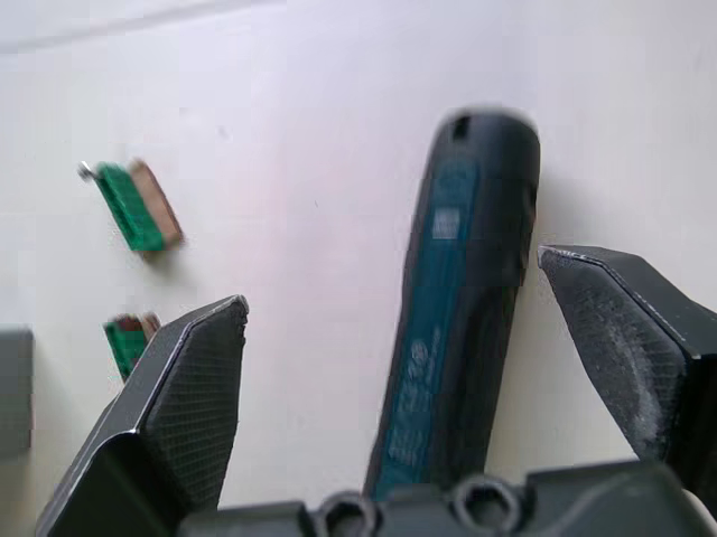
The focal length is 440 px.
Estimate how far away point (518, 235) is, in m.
0.125
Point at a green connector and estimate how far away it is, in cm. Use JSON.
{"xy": [115, 184], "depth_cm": 18.5}
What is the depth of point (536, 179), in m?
0.128
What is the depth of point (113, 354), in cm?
18.4
